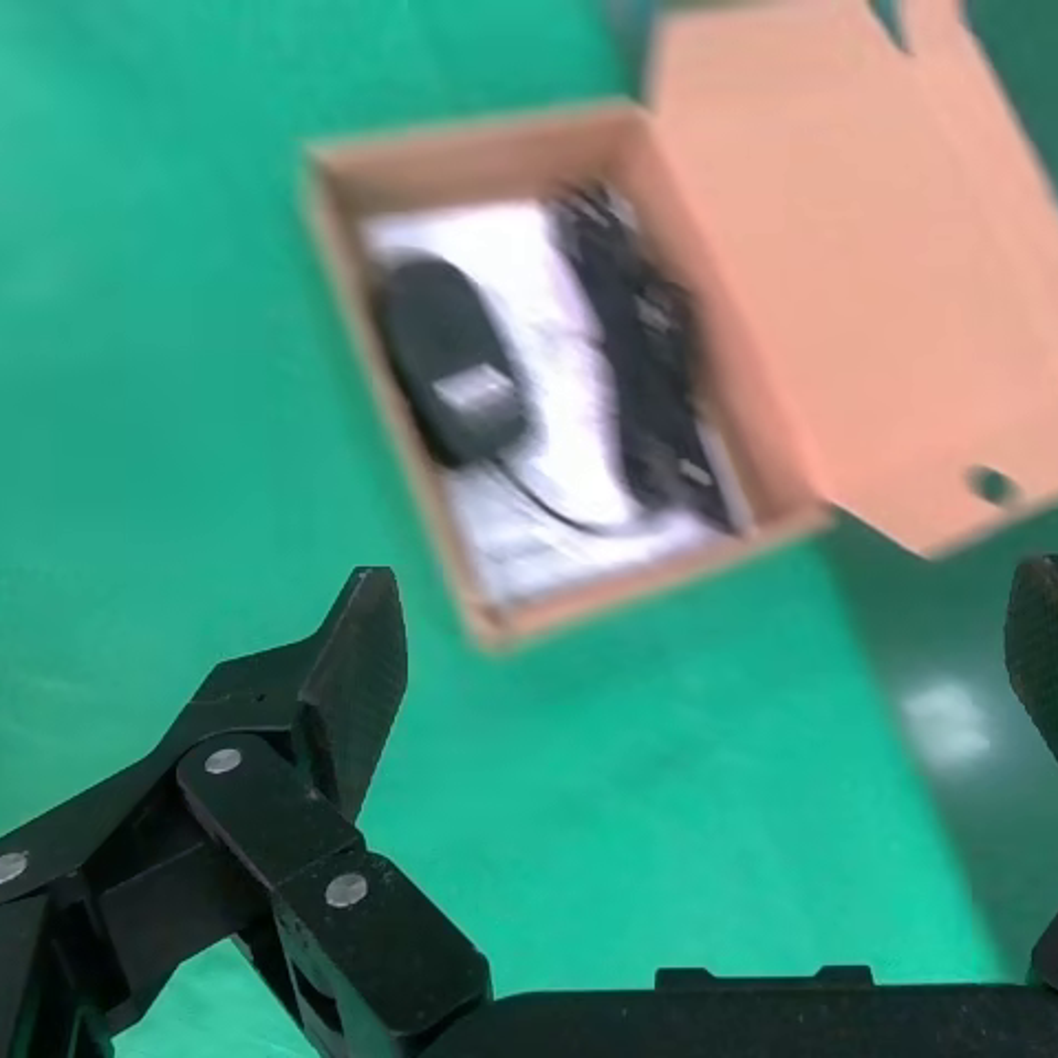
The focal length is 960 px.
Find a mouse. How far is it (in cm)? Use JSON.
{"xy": [452, 364], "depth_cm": 46.0}
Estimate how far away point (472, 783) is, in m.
0.437
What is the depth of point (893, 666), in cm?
51.6
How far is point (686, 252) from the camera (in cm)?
51.8
